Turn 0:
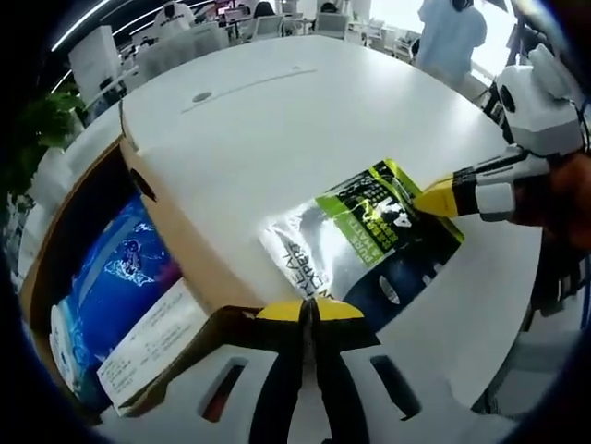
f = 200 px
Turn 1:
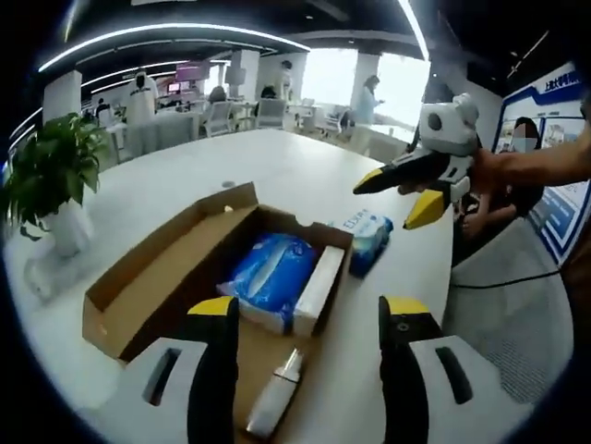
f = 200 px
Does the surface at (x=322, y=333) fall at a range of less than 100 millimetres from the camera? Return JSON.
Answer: {"estimate": false}
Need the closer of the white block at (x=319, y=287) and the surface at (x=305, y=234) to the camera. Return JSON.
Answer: {"estimate": "white block at (x=319, y=287)"}
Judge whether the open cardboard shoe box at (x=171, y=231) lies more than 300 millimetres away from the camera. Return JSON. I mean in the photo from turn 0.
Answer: {"estimate": false}
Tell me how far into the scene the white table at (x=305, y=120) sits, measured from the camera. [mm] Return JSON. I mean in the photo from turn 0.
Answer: {"estimate_mm": 231}
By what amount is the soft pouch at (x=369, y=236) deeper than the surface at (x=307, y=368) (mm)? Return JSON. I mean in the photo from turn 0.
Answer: {"estimate_mm": 49}
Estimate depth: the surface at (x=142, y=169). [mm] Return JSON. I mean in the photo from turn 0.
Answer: {"estimate_mm": 197}
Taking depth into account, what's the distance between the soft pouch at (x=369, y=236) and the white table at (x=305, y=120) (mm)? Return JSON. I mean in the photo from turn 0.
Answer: {"estimate_mm": 168}
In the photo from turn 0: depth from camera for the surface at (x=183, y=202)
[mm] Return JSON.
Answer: {"estimate_mm": 169}
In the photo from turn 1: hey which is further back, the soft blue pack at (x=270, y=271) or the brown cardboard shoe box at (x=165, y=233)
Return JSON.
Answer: {"estimate": "brown cardboard shoe box"}
